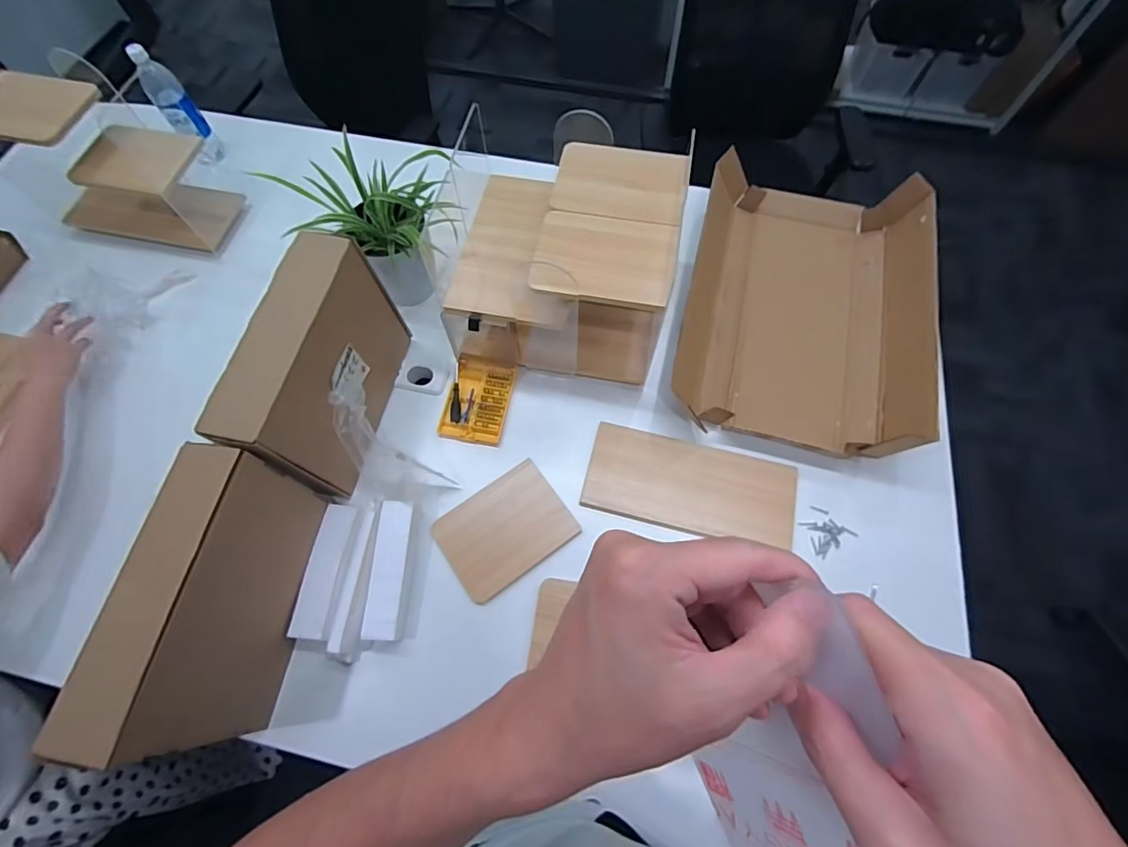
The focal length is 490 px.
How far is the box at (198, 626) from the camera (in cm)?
62.3
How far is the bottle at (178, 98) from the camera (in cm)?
105.7
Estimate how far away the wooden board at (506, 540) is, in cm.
81.3
